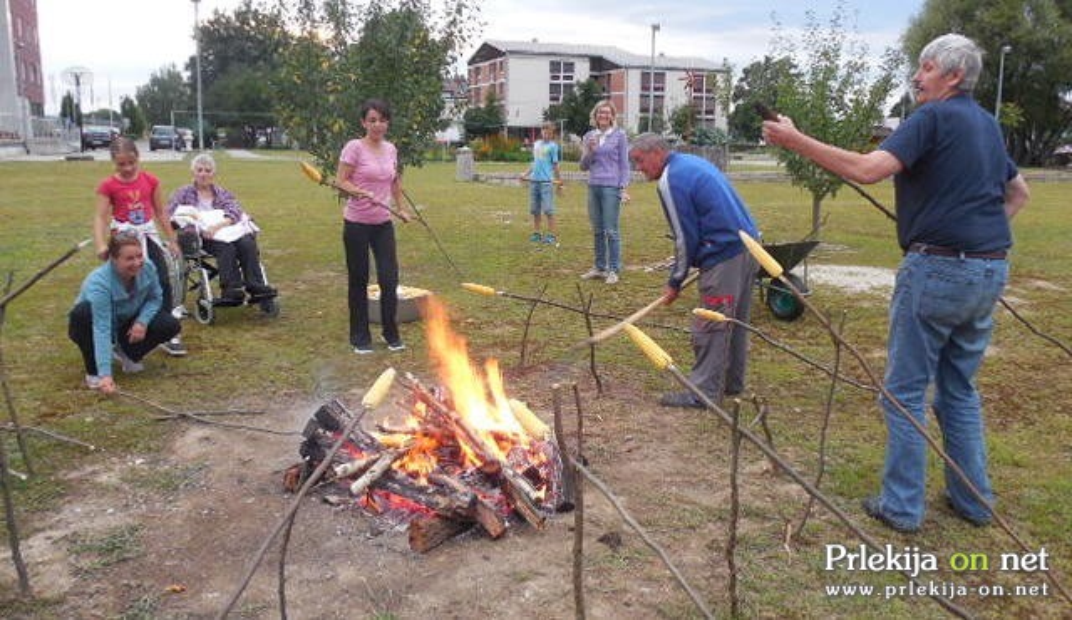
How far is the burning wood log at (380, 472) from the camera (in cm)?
388.0
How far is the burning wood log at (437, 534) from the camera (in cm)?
356.3
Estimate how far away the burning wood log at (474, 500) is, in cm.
364.8
